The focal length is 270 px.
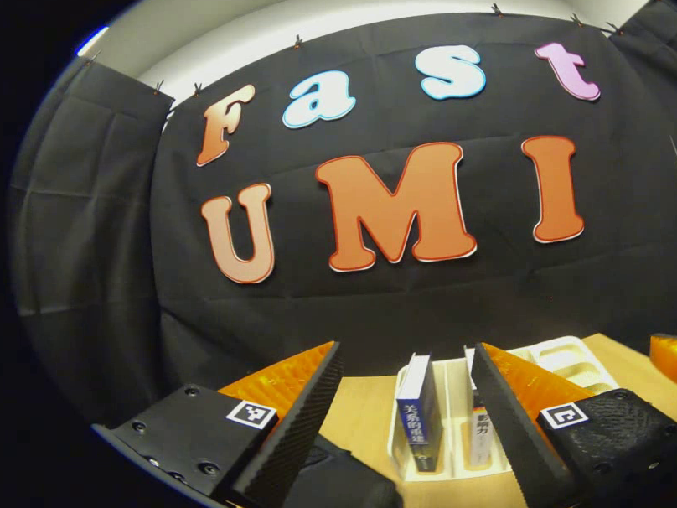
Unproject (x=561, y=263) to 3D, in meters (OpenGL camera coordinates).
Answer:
(0.574, -0.037, -0.522)

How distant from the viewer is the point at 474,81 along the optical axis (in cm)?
51.6

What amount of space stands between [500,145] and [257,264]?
0.790 m

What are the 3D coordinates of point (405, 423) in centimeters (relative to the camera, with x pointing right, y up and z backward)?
(7.3, -26.8, -29.4)

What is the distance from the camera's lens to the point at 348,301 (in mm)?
745

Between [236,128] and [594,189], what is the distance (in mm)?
1139

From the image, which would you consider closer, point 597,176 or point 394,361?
point 597,176

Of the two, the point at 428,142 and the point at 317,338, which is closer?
the point at 428,142

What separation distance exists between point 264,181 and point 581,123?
954 millimetres

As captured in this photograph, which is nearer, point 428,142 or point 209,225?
point 428,142

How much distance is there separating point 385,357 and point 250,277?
501mm

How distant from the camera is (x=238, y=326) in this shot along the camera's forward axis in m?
0.894

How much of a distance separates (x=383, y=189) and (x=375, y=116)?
23.8cm

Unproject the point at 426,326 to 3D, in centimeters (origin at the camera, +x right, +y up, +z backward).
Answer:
(23.3, -23.1, -68.8)

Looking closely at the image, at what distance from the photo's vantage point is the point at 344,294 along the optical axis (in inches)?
28.88

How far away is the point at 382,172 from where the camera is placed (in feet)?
2.096

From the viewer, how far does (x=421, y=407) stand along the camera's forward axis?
11.39 inches

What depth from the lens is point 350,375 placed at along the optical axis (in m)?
0.786

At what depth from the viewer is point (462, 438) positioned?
0.386 m

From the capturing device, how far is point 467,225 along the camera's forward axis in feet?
1.942

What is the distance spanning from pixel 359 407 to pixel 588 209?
34.13 inches
